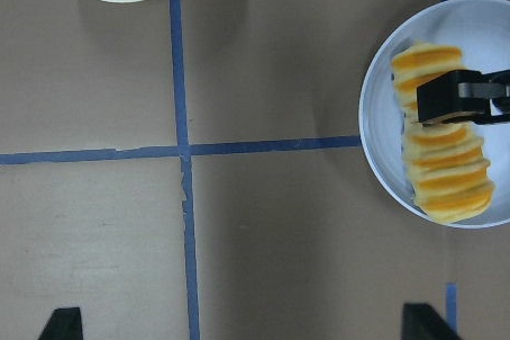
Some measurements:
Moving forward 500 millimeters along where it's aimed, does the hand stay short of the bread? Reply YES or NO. NO
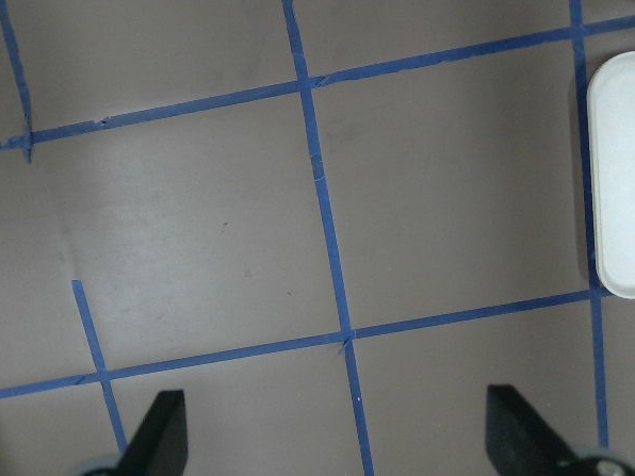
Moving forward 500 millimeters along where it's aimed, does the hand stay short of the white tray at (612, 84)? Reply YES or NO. NO
